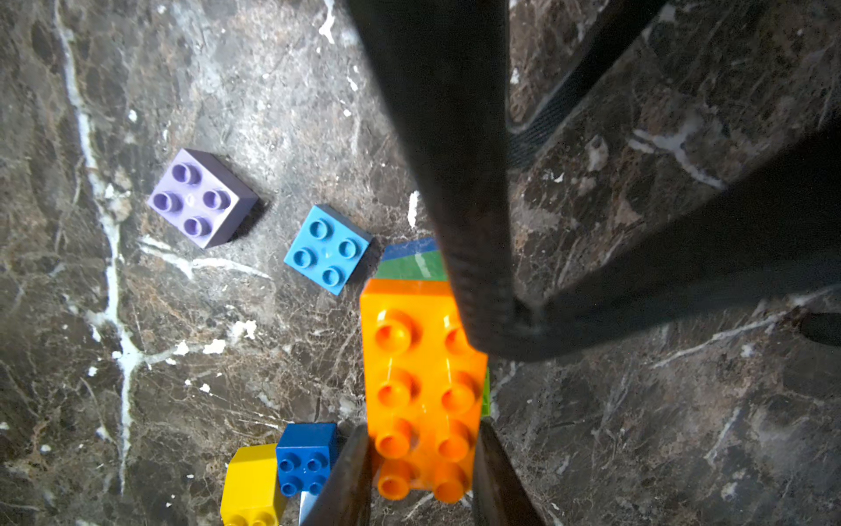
Before the grasp: does the orange oblong studded brick at (425, 367) fit within a 12 mm grip aperture? -> no
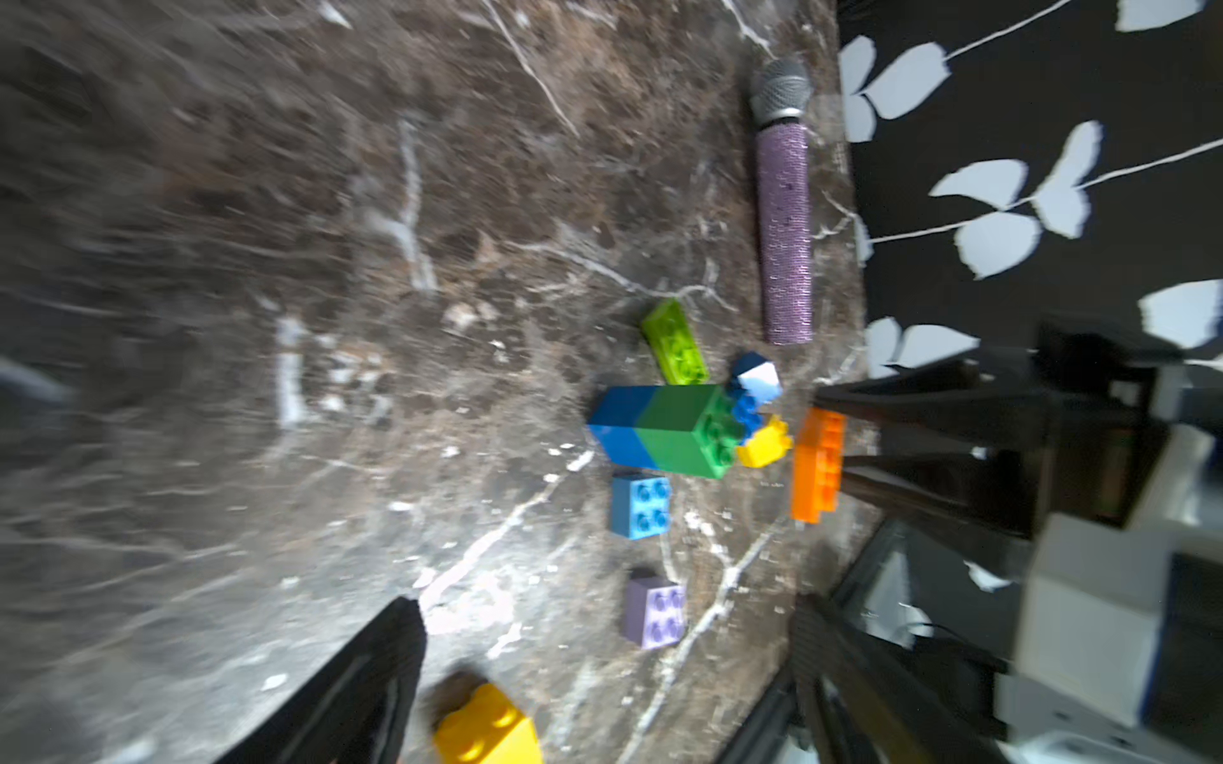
Before the grasp: does the green block at (690, 433) fit within a 100 mm grip aperture? -> yes
